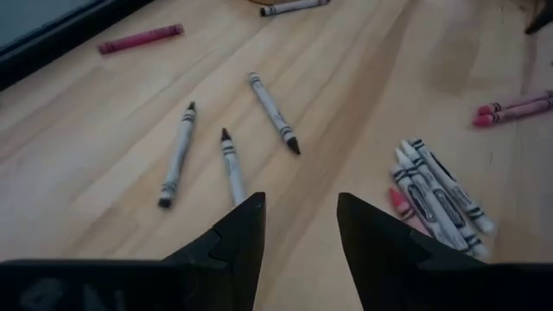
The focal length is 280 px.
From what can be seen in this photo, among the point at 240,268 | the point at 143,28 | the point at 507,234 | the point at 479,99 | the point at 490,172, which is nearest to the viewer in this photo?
the point at 240,268

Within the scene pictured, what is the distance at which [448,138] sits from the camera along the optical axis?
0.227 metres

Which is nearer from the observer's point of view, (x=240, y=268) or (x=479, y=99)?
(x=240, y=268)

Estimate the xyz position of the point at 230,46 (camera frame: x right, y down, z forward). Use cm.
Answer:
(-4.8, -11.1, 27.7)

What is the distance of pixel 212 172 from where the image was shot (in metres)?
0.198

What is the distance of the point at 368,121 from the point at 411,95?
0.056 m

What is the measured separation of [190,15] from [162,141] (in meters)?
0.170

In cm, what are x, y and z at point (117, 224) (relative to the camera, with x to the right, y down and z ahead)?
(-10.0, 4.1, 17.3)

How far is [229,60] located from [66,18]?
154mm

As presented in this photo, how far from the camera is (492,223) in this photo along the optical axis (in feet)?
0.615

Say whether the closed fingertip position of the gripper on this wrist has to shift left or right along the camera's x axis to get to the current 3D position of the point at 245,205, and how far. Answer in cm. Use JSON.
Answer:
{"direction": "left", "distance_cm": 2.1}

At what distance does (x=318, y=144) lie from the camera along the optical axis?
216 mm

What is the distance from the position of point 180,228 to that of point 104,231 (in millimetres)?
46

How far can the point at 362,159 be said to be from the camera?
211 mm

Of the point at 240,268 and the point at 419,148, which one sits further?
the point at 419,148

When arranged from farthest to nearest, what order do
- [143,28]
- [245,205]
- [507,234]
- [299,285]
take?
[143,28]
[507,234]
[299,285]
[245,205]

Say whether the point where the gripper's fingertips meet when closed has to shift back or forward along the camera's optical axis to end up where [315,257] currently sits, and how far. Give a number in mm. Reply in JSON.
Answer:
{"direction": "forward", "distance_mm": 60}

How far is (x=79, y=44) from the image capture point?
26.7 centimetres

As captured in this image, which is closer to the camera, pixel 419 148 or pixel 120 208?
pixel 120 208

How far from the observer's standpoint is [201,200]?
0.608 feet

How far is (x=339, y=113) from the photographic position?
23.5cm

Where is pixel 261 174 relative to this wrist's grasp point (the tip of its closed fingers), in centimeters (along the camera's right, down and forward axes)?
(-2.2, -0.7, 8.9)

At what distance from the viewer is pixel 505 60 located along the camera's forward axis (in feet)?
0.944

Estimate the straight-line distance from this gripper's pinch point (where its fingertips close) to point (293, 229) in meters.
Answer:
0.074

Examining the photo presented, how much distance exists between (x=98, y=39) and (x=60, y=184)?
0.160 metres

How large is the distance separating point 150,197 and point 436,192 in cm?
19.4

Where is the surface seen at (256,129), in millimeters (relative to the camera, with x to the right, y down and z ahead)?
(-17, -23, 221)
